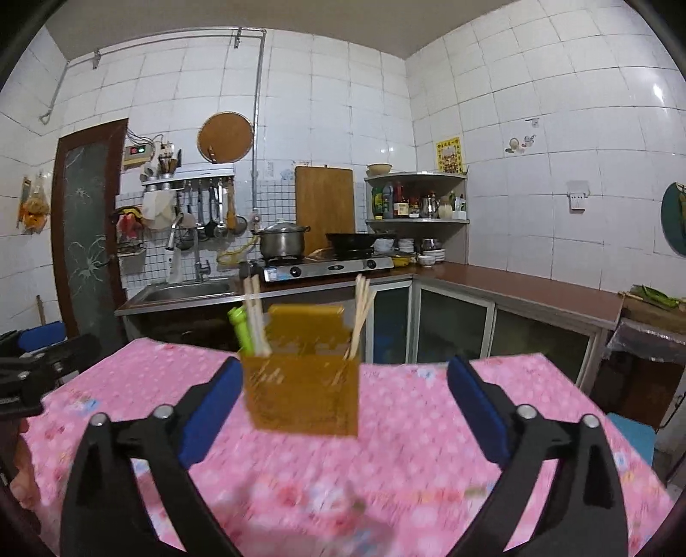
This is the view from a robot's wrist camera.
> between pixel x=139, y=369 and pixel x=194, y=121 which is further from camera
Between pixel x=139, y=369 and pixel x=194, y=121, the one lying at greater depth is pixel x=194, y=121.
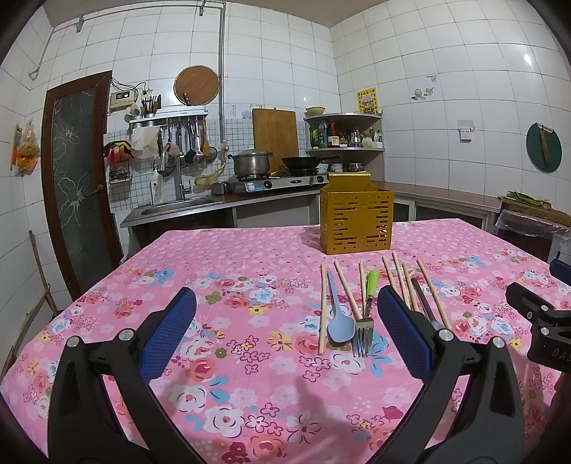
> between pixel x=418, y=127 and pixel x=117, y=217 which is further from camera
Between pixel x=418, y=127 and pixel x=117, y=217, the one lying at greater depth is pixel x=418, y=127.
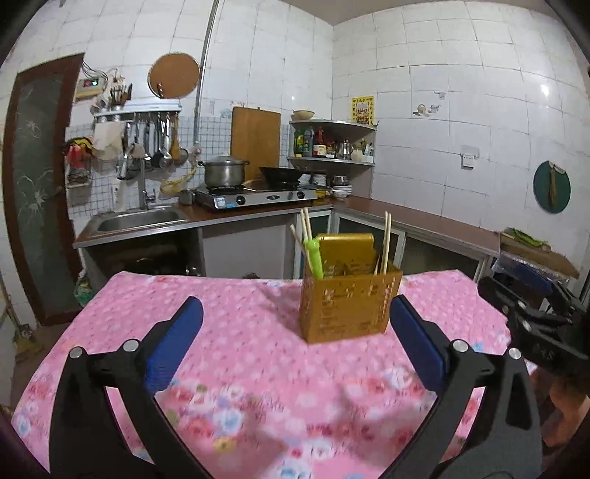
> between pixel x=177, y=247 and pixel x=234, y=117 which is further from camera
Between pixel x=177, y=247 and pixel x=234, y=117, the one lying at greater depth is pixel x=234, y=117.
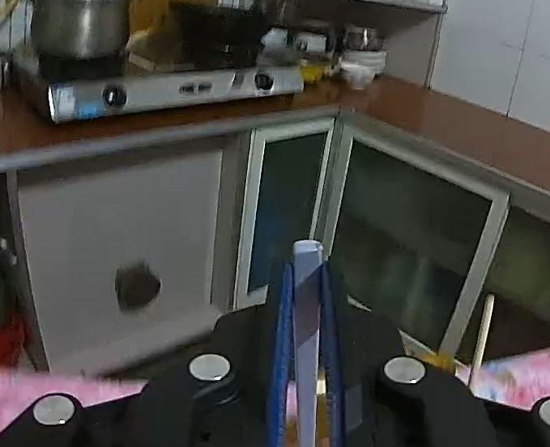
> between pixel x=48, y=287 and pixel x=344, y=99 which is further from camera
Between pixel x=48, y=287 and pixel x=344, y=99, the one lying at greater depth is pixel x=344, y=99.
